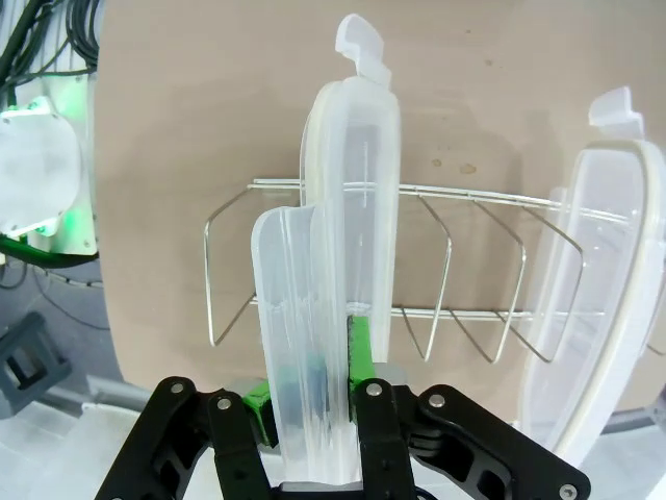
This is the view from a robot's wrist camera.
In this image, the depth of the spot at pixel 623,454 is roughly 1235 millimetres.
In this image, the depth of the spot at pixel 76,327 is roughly 1350 millimetres.
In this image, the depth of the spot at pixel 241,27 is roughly 222 millimetres.
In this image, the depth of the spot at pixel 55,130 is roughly 351 millimetres.
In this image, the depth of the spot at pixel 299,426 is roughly 118 millimetres.
